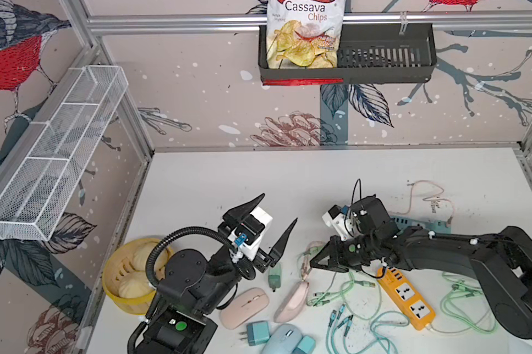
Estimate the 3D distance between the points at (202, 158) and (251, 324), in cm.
56.6
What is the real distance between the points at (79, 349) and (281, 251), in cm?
60.9
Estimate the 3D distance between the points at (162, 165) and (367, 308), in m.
0.76
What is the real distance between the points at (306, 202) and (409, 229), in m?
0.44
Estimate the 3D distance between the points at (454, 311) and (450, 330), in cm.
4.7
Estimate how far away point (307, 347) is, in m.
0.82
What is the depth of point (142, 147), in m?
1.24
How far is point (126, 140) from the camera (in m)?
1.19
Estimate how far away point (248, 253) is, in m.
0.63
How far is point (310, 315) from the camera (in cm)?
90.0
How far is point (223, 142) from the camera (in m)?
1.27
